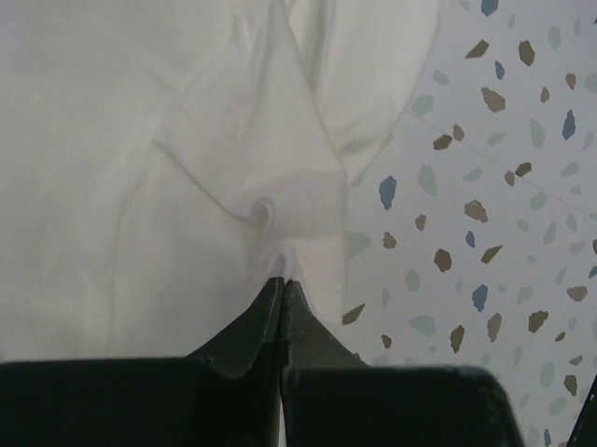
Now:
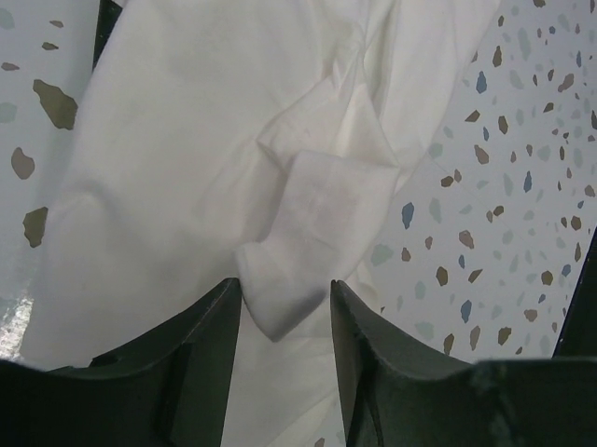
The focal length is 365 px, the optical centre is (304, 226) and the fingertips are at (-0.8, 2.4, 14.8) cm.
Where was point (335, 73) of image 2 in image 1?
[242, 33]
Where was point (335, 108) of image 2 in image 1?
[243, 82]
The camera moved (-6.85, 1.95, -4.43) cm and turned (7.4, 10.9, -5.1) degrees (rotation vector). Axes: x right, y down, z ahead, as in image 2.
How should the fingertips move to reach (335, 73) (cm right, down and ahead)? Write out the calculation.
Same point in image 1: (242, 33)
Lens distortion: small
With the camera's turn undone = (242, 33) rotated by (-7.4, -10.9, 5.1) degrees = (189, 75)
Parallax in x = 189 - 335 = -146 px
Pixels from centre = 189 - 304 = -115 px
Depth = (focal length * move right - pixels from centre * move ahead) / parallax = (365 * (-6.85) - (-115) * (-4.43)) / (-146) = (-2500.25 - 509.45) / (-146) = -3009.7 / (-146) = 20.6 cm
Right of the camera = (x - centre x) * depth / focal length = (335 - 304) * 20.6 / 365 = 1.7 cm
Down from the camera = (y - centre y) * depth / focal length = (73 - 226) * 20.6 / 365 = -8.6 cm
From the fingertips = (right, down, depth) - fingertips = (1.7, -8.6, 20.6) - (-0.8, 2.4, 14.8) = (2.5, -11.0, 5.8) cm
Would the fingertips close on that exact spot? no
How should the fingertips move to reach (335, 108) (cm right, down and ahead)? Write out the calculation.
Same point in image 1: (243, 82)
Lens distortion: small
With the camera's turn undone = (243, 82) rotated by (-7.4, -10.9, 5.1) degrees = (184, 121)
Parallax in x = 184 - 335 = -151 px
Pixels from centre = 184 - 304 = -120 px
Depth = (focal length * move right - pixels from centre * move ahead) / parallax = (365 * (-6.85) - (-120) * (-4.43)) / (-151) = (-2500.25 - 531.6) / (-151) = -3031.85 / (-151) = 20.1 cm
Right of the camera = (x - centre x) * depth / focal length = (335 - 304) * 20.1 / 365 = 1.7 cm
Down from the camera = (y - centre y) * depth / focal length = (108 - 226) * 20.1 / 365 = -6.5 cm
From the fingertips = (right, down, depth) - fingertips = (1.7, -6.5, 20.1) - (-0.8, 2.4, 14.8) = (2.5, -8.9, 5.3) cm
Would the fingertips close on that exact spot? no
